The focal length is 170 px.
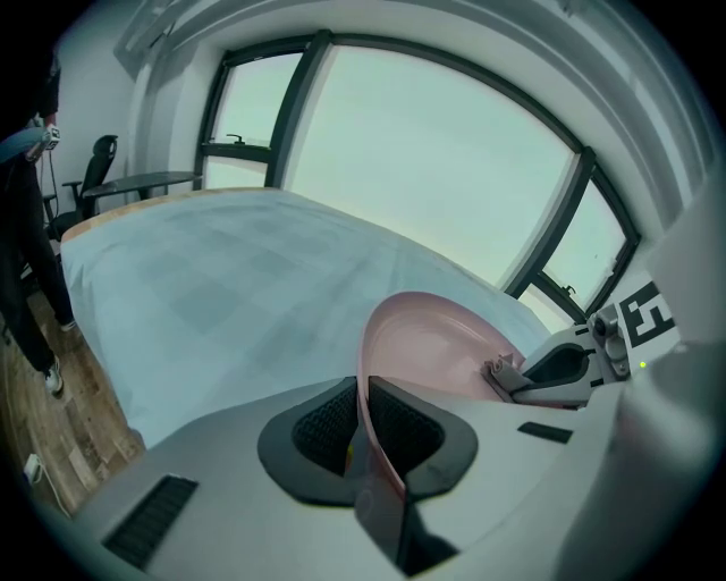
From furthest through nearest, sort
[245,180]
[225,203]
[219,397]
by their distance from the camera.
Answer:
1. [245,180]
2. [225,203]
3. [219,397]

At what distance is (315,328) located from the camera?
0.148 metres

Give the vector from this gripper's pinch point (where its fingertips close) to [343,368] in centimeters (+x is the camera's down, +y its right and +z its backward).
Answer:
(0.6, -2.4, -1.7)

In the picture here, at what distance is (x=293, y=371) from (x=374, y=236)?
1.505 feet

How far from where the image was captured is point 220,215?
0.860 ft

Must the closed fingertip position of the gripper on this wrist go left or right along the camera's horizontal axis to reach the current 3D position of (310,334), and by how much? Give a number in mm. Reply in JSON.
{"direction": "left", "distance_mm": 54}

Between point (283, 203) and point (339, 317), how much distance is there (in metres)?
0.479

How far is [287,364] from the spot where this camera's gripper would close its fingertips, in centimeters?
6.2

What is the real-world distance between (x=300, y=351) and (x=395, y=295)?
0.341 feet

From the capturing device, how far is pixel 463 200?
778 mm

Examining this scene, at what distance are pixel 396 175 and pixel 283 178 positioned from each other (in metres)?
0.730

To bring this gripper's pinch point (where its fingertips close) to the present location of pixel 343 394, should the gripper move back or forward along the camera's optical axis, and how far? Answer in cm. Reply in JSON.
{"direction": "back", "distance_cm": 2.3}

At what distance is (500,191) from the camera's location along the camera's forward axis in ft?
2.289

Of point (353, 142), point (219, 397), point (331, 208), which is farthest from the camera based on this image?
point (353, 142)

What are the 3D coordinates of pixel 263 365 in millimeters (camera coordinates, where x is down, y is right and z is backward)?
(51, -69, -103)

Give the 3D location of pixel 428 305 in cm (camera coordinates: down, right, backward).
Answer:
(1.8, 8.0, -20.7)

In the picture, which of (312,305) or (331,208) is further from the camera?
(331,208)

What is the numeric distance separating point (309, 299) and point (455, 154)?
1.018 metres

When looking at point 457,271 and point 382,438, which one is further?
point 457,271

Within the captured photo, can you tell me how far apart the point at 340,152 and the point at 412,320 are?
1.053 metres

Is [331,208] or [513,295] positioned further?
[513,295]

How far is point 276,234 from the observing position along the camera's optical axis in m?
0.273

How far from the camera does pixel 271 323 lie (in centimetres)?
13.3

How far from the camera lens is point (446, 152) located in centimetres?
68.7

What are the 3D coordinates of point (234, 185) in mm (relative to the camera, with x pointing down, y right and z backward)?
(-842, -1025, -1035)

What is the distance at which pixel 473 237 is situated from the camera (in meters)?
0.855

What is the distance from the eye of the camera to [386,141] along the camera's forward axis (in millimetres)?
734
